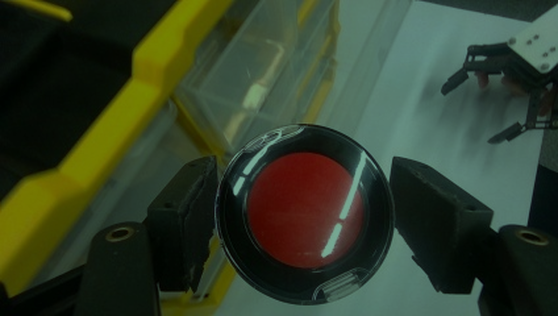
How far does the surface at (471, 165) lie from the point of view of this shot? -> 16.3 inches
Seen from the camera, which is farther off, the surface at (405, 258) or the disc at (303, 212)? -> the surface at (405, 258)
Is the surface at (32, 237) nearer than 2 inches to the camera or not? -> no
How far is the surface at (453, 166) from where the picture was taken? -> 16.4 inches
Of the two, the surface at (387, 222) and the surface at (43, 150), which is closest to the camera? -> the surface at (387, 222)
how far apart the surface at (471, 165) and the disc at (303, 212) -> 17.0 inches
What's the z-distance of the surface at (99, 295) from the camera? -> 1.9 inches
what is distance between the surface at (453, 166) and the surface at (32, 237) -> 18.4 inches
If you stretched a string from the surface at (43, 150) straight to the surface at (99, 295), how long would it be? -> 4.2 inches
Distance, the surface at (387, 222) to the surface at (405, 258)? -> 13.4 inches
